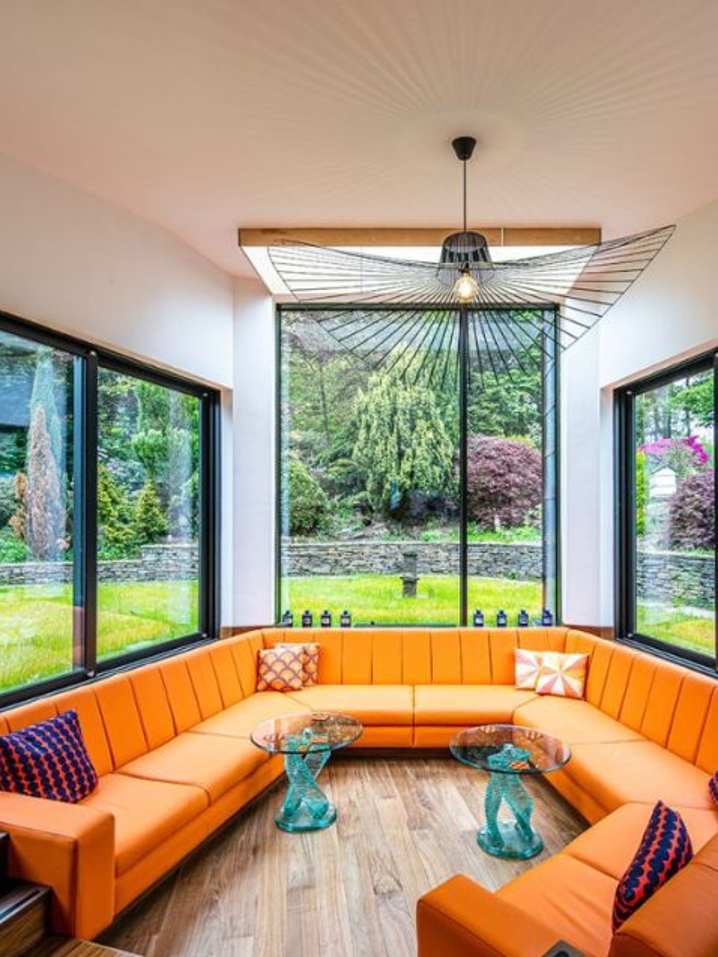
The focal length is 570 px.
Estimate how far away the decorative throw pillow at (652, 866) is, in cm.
146.2
